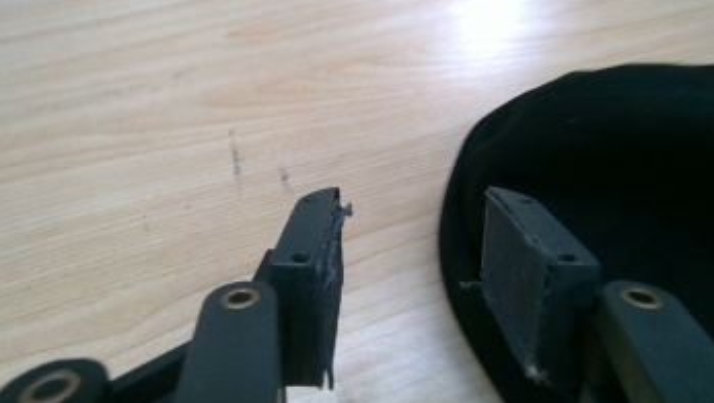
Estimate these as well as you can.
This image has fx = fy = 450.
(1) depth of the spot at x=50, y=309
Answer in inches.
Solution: Approximately 7 inches.
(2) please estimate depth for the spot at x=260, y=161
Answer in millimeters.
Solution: I'd estimate 210 millimeters.
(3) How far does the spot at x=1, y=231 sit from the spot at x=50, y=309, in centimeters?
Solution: It comes to 5 centimeters.
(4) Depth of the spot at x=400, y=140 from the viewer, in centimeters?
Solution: I'd estimate 21 centimeters.
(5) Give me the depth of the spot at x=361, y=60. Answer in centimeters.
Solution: Estimated at 25 centimeters.
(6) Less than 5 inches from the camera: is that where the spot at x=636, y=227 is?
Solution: no
